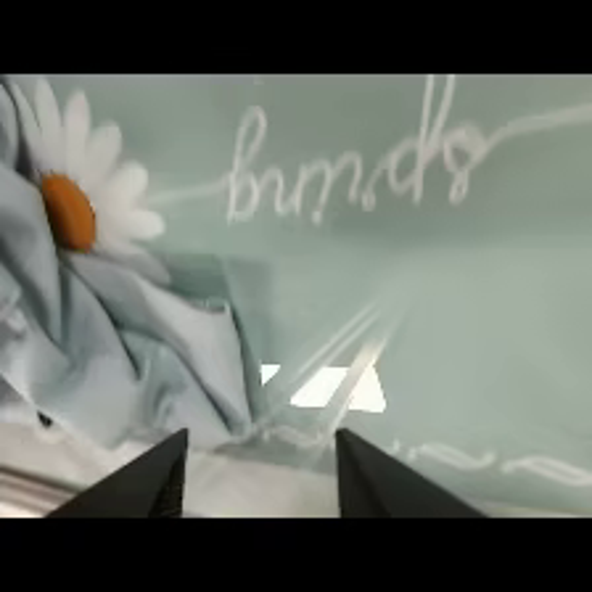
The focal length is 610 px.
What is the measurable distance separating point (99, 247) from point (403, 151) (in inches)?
6.52

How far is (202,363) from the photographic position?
29.3cm

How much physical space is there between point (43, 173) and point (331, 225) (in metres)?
0.157

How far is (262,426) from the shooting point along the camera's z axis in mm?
296

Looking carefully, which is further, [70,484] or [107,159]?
[70,484]

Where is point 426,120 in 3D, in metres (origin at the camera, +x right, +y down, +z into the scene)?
(0.051, -0.063, 0.184)

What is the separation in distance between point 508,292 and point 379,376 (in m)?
0.064

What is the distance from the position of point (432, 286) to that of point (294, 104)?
0.256 ft

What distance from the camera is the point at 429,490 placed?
147 mm

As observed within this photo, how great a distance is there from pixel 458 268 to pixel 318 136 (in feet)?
0.213

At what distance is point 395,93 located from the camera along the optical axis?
0.185 metres

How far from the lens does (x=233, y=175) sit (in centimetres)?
23.4

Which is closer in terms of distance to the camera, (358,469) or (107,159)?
(358,469)

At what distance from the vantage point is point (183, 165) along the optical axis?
24.5cm

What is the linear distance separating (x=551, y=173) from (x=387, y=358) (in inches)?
3.52

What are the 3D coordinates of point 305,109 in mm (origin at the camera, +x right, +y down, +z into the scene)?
(16, -74, 204)

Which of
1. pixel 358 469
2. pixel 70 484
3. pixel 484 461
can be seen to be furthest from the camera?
pixel 70 484

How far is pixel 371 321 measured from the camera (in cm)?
23.0

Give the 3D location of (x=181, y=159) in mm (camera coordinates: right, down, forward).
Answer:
(-31, -68, 245)

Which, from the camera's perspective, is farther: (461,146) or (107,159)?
(107,159)

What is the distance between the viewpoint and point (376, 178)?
20.2cm

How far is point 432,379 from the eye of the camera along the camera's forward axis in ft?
0.744

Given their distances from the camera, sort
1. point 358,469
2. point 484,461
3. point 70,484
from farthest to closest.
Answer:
point 70,484
point 484,461
point 358,469
